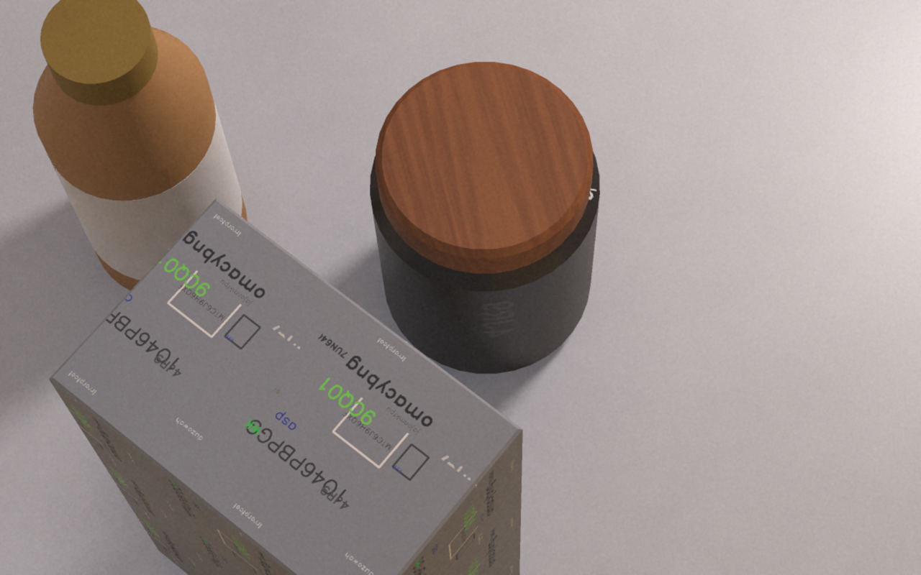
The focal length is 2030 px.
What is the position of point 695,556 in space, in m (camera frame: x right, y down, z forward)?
(0.073, 0.083, 0.627)

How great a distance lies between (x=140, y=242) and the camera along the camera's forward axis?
0.62 meters

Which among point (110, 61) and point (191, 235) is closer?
point (191, 235)

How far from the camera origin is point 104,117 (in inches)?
22.14

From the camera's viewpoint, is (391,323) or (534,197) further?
(391,323)

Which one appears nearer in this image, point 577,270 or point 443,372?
point 443,372

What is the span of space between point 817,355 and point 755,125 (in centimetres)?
8.4

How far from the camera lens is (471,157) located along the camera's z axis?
0.57 m

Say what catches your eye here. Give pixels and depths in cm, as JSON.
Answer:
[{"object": "jar", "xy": [486, 215], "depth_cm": 56.5}]

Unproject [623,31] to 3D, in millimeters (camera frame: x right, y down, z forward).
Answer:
(56, -88, 695)

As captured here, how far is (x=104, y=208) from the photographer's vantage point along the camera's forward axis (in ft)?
1.96

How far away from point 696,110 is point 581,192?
129 millimetres

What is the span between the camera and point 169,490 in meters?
0.49

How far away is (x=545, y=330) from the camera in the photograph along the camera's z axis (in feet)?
2.04

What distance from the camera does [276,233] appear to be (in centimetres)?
67.0

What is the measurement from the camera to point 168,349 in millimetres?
481

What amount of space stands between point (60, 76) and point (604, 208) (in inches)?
7.92

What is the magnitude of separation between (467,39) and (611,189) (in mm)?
74
